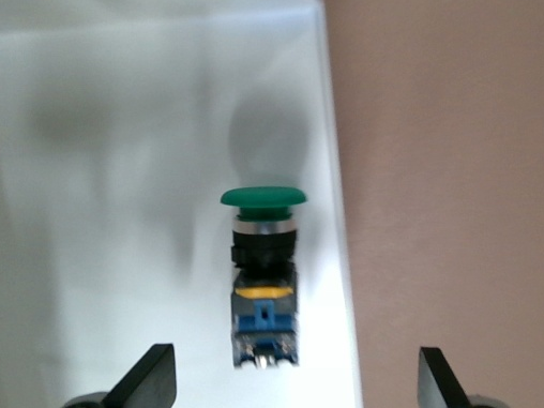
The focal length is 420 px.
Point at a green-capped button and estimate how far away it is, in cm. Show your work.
Location: (263, 281)
Edge pixels: (262, 187), (262, 367)
Span in pixels = 367 − 187 = 180 px
Actual span ≈ 7.9 cm
Distance from the camera = focal length × actual span / span in pixels = 420 × 7.9 / 180 = 18.4 cm
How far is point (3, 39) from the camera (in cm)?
19.2
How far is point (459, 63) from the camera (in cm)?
28.0
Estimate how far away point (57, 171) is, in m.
0.200
